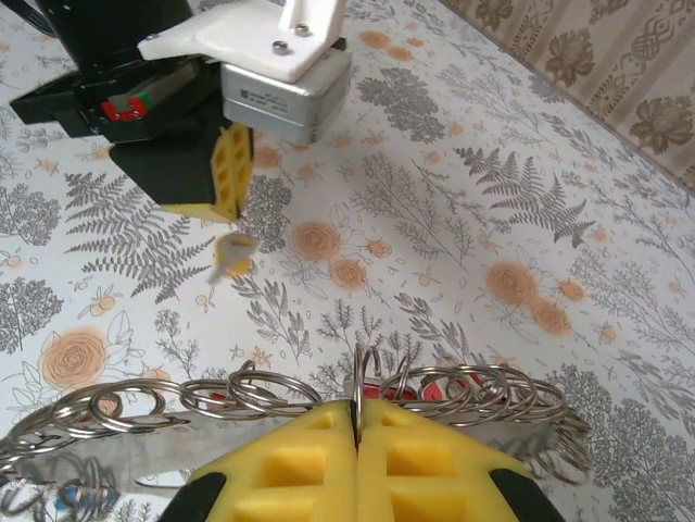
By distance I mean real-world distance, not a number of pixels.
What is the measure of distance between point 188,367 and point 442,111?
37.8cm

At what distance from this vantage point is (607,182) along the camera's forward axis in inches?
17.99

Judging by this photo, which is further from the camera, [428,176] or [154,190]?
[428,176]

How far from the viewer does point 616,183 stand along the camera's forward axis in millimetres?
458

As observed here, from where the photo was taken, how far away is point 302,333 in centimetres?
31.7

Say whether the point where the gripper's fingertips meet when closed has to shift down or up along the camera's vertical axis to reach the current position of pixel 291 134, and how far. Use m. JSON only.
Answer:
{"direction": "up", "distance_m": 0.087}

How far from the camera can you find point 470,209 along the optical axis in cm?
40.8

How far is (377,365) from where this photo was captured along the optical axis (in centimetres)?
30.1

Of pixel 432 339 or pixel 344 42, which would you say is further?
pixel 432 339

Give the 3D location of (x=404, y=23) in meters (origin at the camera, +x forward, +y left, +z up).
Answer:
(0.575, -0.073, 0.324)

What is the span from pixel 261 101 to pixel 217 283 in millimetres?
196

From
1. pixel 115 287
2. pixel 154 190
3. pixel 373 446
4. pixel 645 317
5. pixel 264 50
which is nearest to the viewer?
pixel 373 446

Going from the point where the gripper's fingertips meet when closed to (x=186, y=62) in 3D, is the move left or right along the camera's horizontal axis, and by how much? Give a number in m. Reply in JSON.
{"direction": "left", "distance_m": 0.069}

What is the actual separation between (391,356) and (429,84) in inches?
13.63

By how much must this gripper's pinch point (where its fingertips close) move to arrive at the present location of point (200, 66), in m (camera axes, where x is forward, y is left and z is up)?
(0.088, 0.066, 0.119)

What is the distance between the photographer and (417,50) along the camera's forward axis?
0.54 m

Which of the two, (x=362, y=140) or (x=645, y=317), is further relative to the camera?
(x=362, y=140)

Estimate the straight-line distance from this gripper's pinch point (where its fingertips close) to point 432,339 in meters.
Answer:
0.24

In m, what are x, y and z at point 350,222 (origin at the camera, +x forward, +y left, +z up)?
(0.379, 0.000, 0.034)

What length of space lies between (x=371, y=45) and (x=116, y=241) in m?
0.39

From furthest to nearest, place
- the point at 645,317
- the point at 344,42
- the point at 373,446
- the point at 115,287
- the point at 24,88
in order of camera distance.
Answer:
the point at 24,88
the point at 645,317
the point at 115,287
the point at 344,42
the point at 373,446

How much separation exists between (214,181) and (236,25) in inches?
2.91

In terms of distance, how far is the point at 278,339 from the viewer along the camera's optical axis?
0.31 meters

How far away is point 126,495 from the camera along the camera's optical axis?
0.813 ft

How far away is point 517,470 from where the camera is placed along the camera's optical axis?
62 mm

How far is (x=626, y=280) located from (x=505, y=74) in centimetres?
30.4

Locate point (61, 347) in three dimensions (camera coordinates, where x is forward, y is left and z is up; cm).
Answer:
(28.7, 19.8, -5.9)
